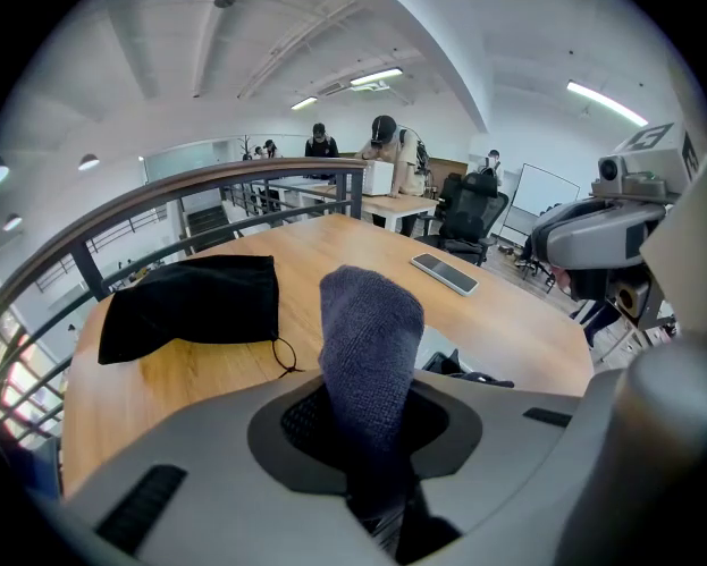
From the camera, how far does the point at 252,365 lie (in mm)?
188

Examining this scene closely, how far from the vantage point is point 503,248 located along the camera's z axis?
2468 mm

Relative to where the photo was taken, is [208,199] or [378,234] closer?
[378,234]

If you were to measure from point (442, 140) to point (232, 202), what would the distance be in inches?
198.52

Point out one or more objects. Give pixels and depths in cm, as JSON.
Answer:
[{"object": "blue cloth", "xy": [370, 345], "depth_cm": 7.4}]

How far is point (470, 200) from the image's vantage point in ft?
4.042

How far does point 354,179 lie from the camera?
33.78 inches

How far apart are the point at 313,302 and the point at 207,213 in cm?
527.7

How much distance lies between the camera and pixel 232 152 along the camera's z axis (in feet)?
11.117

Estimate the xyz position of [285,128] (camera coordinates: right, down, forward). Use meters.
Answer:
(-1.944, -4.381, 3.679)

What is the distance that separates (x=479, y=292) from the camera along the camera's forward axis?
338mm

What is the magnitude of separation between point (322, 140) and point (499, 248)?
11.239 ft

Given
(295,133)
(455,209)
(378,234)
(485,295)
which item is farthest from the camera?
(295,133)

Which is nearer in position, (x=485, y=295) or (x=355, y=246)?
(x=485, y=295)

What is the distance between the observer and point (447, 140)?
268.7cm

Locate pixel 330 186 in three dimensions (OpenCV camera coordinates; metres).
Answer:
(-0.212, -0.896, 1.458)

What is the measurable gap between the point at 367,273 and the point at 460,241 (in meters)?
1.433

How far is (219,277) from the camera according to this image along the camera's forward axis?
24.7 cm
